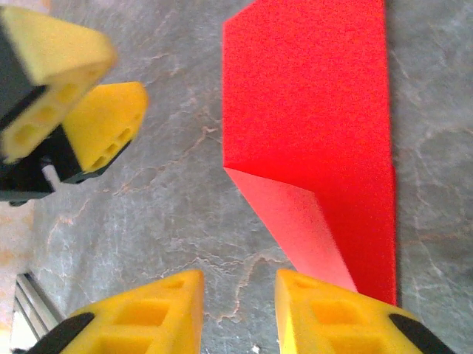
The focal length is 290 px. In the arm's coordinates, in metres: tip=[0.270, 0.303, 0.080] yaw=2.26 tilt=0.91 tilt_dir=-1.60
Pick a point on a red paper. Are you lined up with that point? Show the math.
Red paper: at (306, 94)
Going straight down, the gripper lands at: (329, 256)
Gap right in the picture ~ -0.010 m
Gap up in the picture ~ 0.082 m
Picture right, in the arm's axes = (cos(yaw), sin(yaw)) = (cos(2.26), sin(2.26)) = (-0.636, 0.772)
Picture up, in the arm's axes = (-sin(yaw), cos(yaw)) = (-0.772, -0.636)
Move = gap right * picture right + gap up * picture up = -0.010 * (-0.636, 0.772) + 0.082 * (-0.772, -0.636) = (-0.057, -0.060) m
New position = tip + move = (0.270, 0.303) + (-0.057, -0.060) = (0.213, 0.243) m
Length of the move = sqrt((-0.057)**2 + (-0.060)**2) = 0.083 m
Lined up (within 0.02 m)? 0.083 >= 0.02, so no
